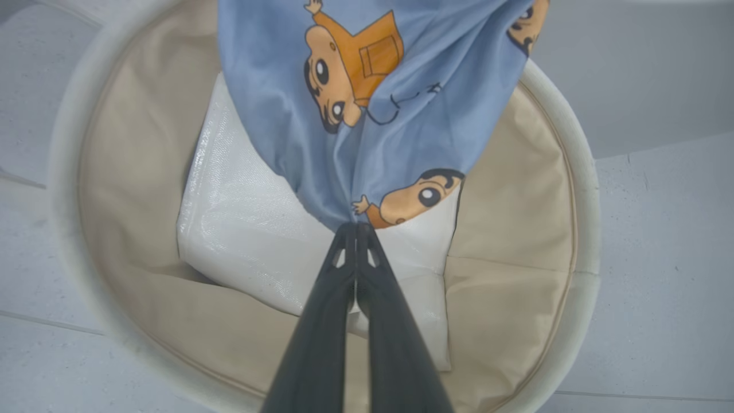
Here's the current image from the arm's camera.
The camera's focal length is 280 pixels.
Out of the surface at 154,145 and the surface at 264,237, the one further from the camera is the surface at 264,237.
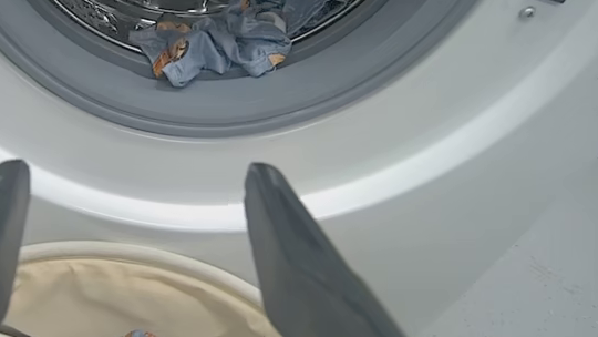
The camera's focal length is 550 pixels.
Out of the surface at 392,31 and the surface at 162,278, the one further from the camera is the surface at 162,278.
